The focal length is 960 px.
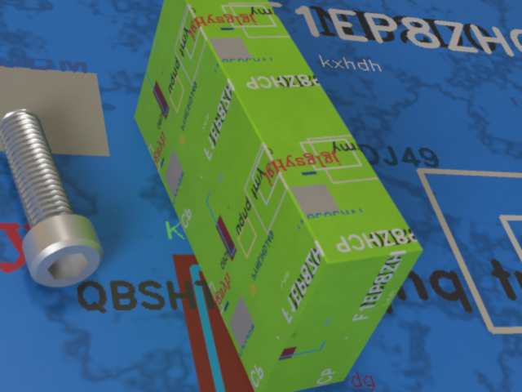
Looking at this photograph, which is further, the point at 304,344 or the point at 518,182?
the point at 518,182

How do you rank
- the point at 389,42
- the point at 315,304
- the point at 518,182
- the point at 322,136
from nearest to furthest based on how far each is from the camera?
the point at 315,304, the point at 322,136, the point at 518,182, the point at 389,42

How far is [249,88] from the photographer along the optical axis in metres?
0.391

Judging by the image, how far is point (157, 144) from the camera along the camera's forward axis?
468 mm

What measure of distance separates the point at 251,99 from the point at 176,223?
9.1 centimetres

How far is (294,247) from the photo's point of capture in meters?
0.356

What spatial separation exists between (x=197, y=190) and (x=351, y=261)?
0.365 ft

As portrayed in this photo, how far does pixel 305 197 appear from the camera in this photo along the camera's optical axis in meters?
0.355

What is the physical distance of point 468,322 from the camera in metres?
0.461

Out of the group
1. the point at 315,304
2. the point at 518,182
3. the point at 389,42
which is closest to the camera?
the point at 315,304

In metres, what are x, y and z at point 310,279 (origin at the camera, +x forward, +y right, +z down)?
(0.347, 0.018, 0.030)

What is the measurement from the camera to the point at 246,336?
1.310ft

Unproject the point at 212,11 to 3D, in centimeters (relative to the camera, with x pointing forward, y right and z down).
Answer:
(42.2, -2.1, -8.2)

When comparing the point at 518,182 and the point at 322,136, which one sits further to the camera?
the point at 518,182

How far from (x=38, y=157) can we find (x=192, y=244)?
0.080 m

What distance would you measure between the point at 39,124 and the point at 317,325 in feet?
0.548

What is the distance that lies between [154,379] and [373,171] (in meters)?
0.122

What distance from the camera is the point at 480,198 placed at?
530mm

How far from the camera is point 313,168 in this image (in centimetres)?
36.8

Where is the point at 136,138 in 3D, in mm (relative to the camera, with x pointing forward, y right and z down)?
(485, -63, -29)

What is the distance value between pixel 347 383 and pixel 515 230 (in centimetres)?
15.8

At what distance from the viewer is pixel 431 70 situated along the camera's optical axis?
0.605 m
